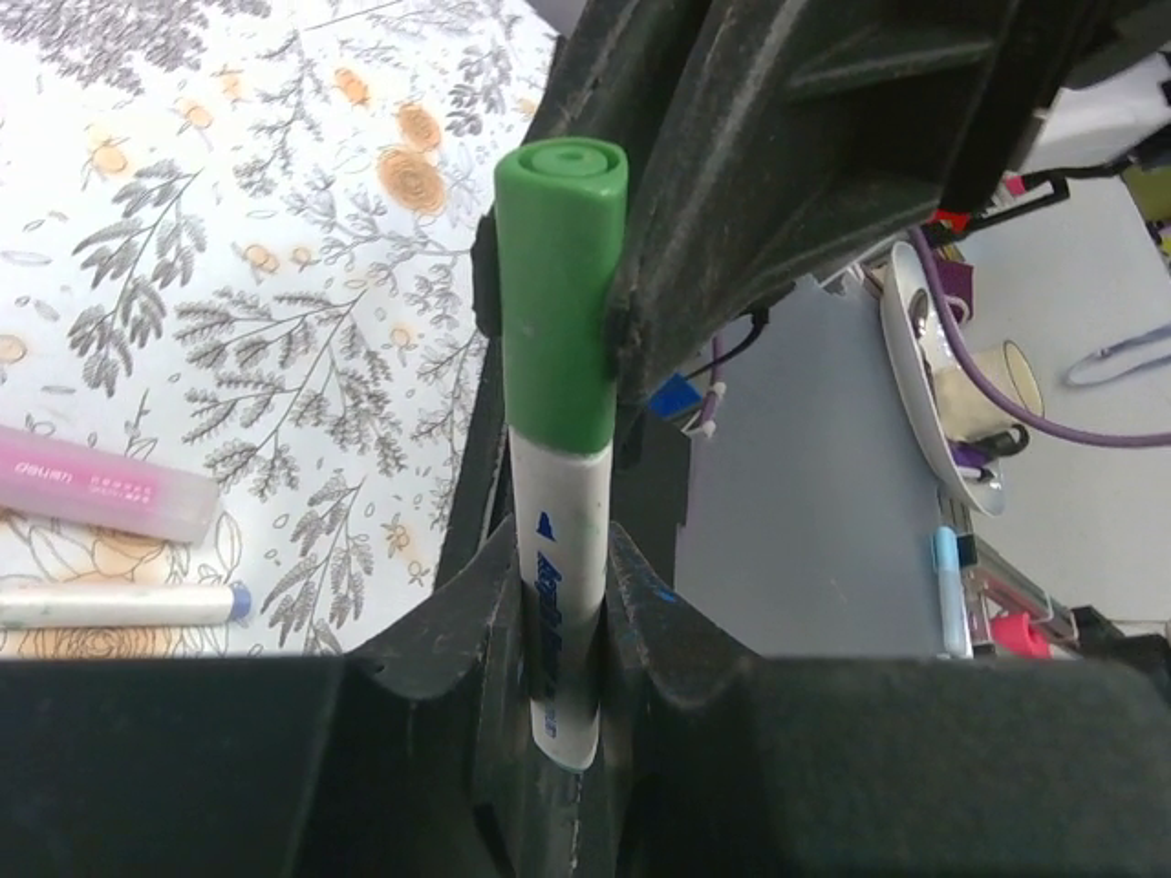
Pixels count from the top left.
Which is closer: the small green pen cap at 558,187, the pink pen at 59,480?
The small green pen cap
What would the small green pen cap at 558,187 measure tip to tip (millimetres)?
About 32 millimetres
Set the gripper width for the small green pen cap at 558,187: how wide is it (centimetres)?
About 1.0 centimetres
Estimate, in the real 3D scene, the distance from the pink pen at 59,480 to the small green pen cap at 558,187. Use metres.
About 0.216 metres
